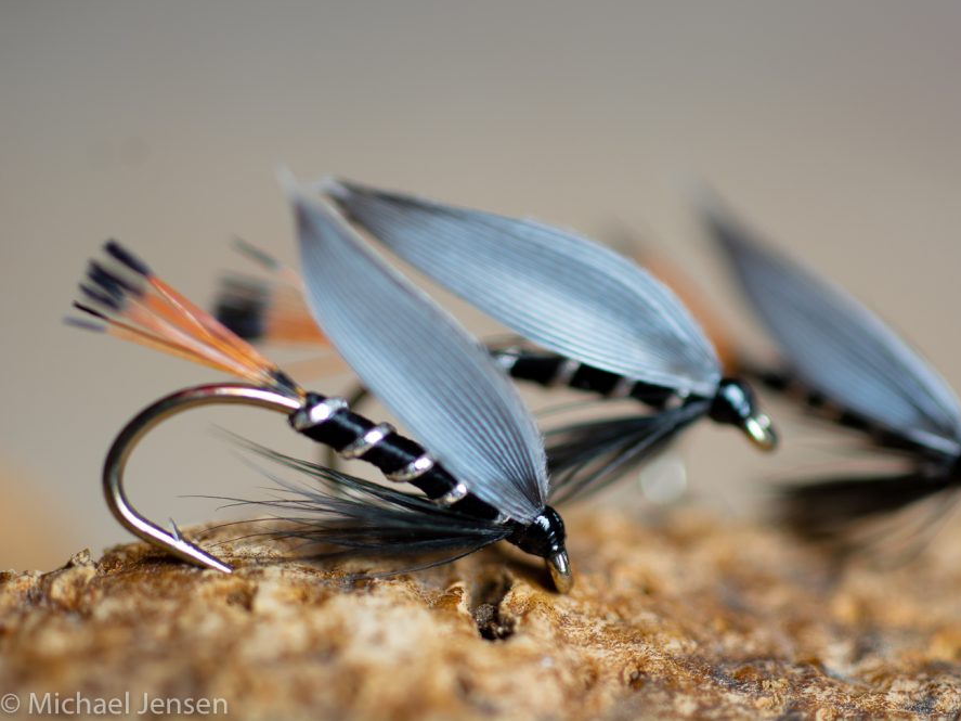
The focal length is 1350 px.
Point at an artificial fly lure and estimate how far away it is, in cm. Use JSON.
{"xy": [557, 325], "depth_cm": 4.7}
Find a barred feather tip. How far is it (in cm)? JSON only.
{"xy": [163, 318], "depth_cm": 4.4}
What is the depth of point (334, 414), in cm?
4.3
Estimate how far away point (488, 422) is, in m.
0.04
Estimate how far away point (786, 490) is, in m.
0.06
